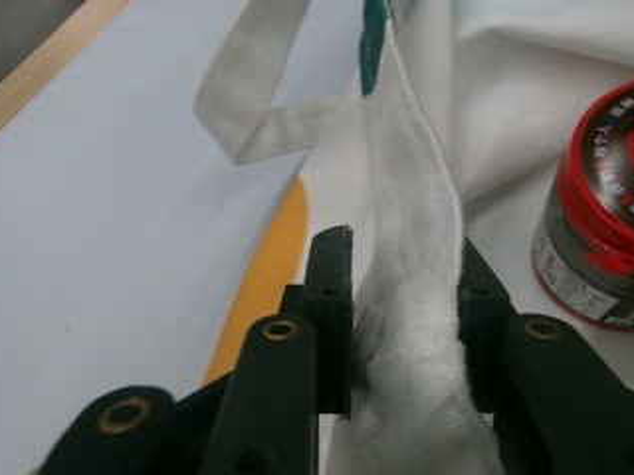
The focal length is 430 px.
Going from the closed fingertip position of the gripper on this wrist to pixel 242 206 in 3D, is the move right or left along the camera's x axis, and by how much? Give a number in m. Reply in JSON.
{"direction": "left", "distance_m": 0.057}

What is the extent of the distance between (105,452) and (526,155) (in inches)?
7.16

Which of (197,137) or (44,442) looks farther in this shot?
(197,137)

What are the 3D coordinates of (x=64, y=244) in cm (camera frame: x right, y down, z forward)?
(-15.1, 0.4, 26.7)

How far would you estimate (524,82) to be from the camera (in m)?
0.175

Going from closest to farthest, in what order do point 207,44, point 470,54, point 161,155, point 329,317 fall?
point 329,317 → point 470,54 → point 161,155 → point 207,44

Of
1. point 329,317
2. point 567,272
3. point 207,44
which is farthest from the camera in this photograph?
point 207,44

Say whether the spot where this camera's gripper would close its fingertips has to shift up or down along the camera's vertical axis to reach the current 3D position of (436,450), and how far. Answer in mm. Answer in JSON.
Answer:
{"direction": "down", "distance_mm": 29}

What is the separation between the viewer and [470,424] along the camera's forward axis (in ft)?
0.232

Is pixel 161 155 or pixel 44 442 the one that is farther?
pixel 161 155

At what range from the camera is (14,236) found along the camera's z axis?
281 mm

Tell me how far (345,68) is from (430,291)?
220 mm

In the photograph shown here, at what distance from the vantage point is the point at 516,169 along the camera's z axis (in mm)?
184

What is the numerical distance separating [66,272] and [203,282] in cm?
9.0

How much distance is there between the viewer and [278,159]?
251mm

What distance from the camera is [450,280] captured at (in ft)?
0.267

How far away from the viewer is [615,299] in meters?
0.139

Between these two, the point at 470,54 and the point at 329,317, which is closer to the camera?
the point at 329,317

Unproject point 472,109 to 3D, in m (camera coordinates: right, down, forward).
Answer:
(0.067, -0.055, 0.181)

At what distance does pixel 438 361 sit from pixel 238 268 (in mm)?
163

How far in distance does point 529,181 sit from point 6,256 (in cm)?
30.3

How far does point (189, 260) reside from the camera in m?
0.237

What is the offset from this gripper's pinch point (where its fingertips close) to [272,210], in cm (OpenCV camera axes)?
(-4.0, -2.2, 12.4)

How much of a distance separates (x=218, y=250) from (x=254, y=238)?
21 millimetres

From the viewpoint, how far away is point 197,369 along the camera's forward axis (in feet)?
0.681

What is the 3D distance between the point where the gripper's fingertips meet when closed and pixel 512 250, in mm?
105

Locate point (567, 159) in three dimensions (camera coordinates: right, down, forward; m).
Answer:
(0.077, -0.024, 0.127)
